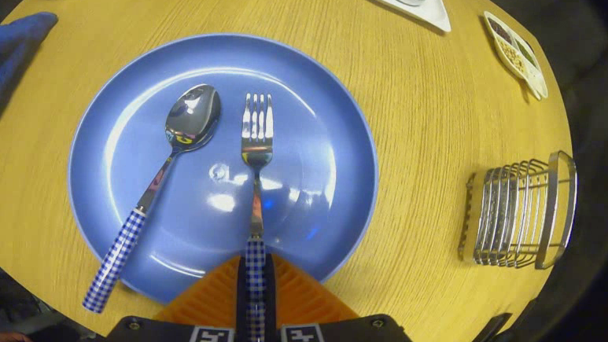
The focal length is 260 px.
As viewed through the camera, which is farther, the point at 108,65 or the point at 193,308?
the point at 108,65

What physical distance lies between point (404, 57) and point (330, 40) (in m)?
0.08

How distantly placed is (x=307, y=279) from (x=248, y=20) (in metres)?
0.24

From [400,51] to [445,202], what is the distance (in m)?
0.17

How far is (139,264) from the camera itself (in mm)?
135

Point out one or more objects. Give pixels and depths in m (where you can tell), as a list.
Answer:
- wire cutlery holder [523,210]
- checked-handled spoon [157,178]: 0.149 m

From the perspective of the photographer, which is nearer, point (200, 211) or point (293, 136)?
point (200, 211)

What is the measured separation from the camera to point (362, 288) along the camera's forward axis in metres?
0.18

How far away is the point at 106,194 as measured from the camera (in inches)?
5.53

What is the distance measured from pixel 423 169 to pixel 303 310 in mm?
168

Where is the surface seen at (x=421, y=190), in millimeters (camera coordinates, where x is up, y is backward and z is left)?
(-20, -202, -100)

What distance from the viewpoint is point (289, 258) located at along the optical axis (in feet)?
0.53

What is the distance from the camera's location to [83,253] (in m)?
0.14

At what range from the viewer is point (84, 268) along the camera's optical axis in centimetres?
13.4

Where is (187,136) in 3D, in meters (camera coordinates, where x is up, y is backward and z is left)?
(0.026, -0.156, 0.076)

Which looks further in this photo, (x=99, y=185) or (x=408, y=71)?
(x=408, y=71)

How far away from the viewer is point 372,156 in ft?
0.55

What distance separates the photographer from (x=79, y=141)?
12.4cm
